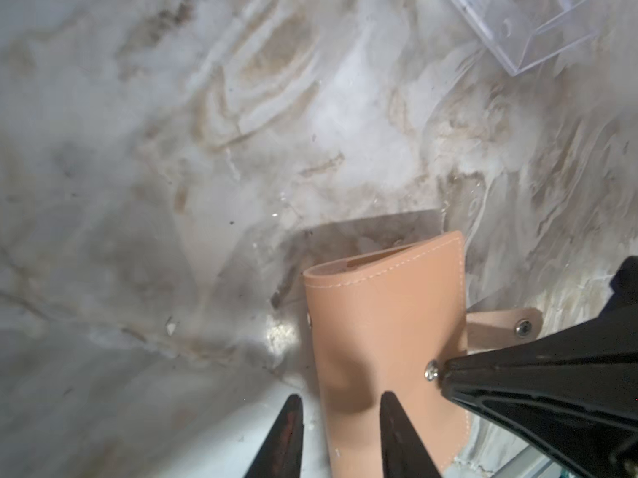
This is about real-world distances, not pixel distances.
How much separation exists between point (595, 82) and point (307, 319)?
228 mm

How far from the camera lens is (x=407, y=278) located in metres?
0.10

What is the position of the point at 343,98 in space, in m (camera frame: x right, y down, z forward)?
(0.009, -0.047, 0.104)

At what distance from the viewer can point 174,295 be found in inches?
3.54

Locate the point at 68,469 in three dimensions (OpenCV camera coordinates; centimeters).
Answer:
(-7.1, 6.1, 8.4)

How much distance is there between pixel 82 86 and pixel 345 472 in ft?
0.45

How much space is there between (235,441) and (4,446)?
0.06m

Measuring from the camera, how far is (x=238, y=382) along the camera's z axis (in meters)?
0.10

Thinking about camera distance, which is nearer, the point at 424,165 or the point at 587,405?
the point at 587,405

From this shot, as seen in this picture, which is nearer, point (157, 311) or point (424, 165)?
point (157, 311)

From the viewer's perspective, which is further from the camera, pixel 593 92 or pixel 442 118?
pixel 593 92

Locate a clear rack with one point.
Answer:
(555, 28)

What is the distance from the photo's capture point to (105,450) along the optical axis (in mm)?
87

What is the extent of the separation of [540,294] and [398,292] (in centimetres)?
14.3

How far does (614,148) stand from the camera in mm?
194

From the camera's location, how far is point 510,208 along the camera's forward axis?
15.2cm

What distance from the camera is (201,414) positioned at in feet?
0.32

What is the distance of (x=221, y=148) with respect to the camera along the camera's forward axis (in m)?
0.09
